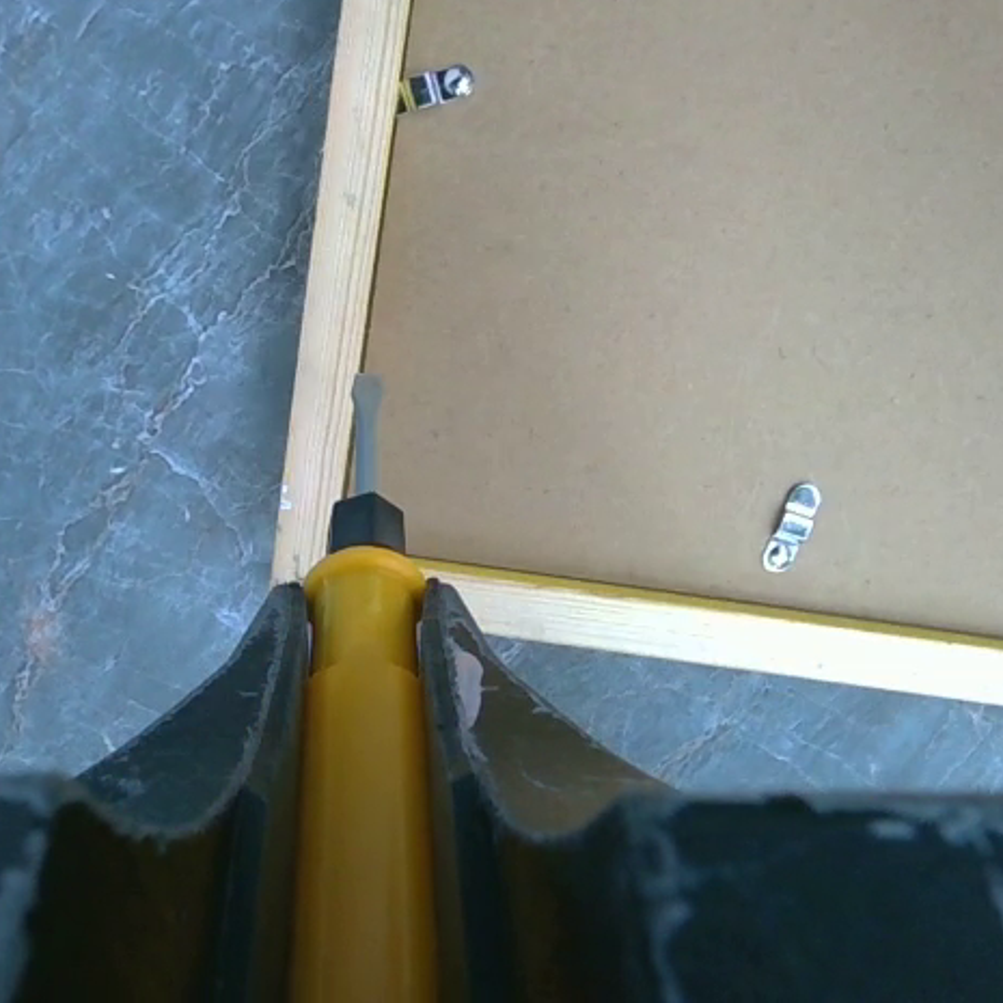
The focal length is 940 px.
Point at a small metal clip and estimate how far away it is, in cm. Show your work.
Position in the image: (805, 497)
Opposite edges: (775, 571), (811, 483)
Span in pixels = √((811 − 775)² + (571 − 483)²) = 95 px
Physical span ≈ 2.5 cm
Depth = focal length × physical span ÷ span in pixels = 940 × 2.5 ÷ 95 = 24.7 cm
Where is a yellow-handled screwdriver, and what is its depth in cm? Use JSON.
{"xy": [367, 861], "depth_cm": 9.2}
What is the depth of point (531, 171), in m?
0.23
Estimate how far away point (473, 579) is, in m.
0.24
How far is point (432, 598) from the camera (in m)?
0.13
